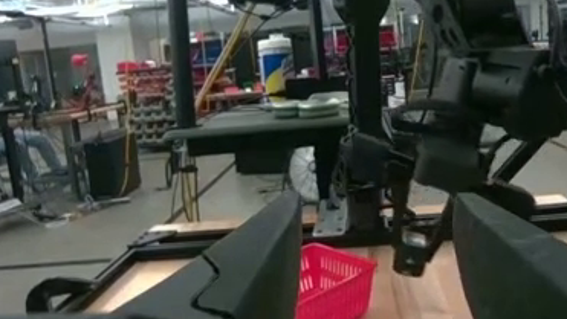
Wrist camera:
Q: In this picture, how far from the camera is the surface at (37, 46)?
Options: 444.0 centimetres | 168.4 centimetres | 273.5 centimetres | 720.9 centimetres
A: 444.0 centimetres
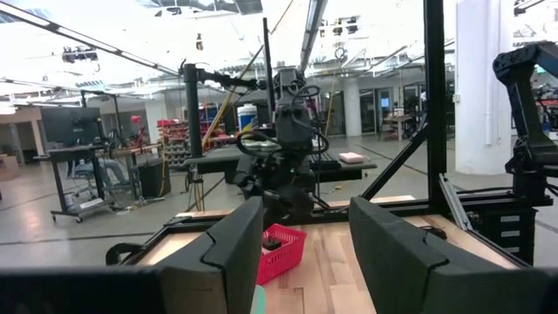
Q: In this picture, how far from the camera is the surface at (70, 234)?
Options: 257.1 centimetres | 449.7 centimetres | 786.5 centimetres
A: 257.1 centimetres
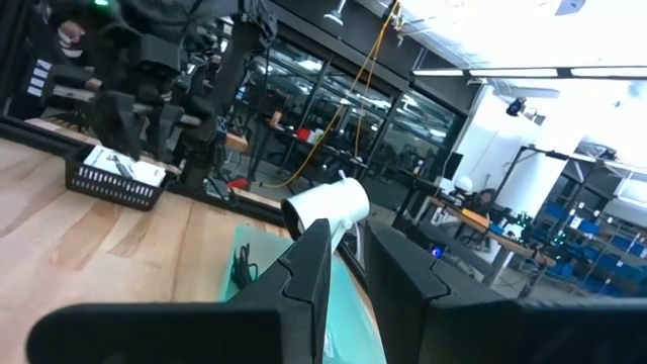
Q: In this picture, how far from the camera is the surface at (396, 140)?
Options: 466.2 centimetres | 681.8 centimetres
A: 466.2 centimetres
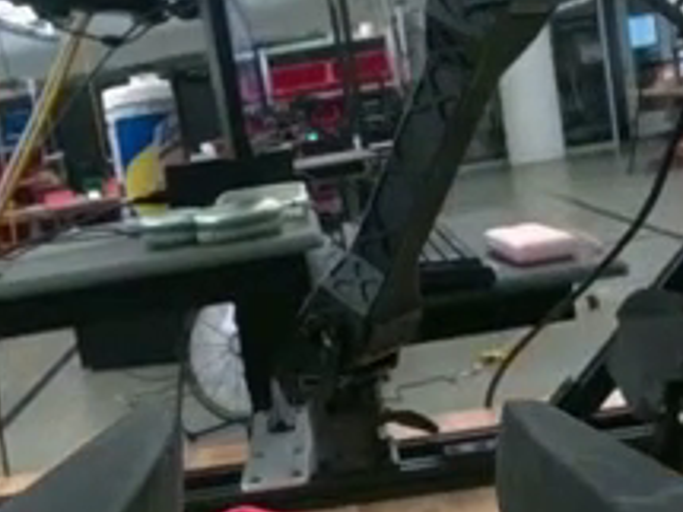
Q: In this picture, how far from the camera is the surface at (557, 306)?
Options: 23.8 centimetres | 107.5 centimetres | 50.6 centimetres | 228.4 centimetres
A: 107.5 centimetres
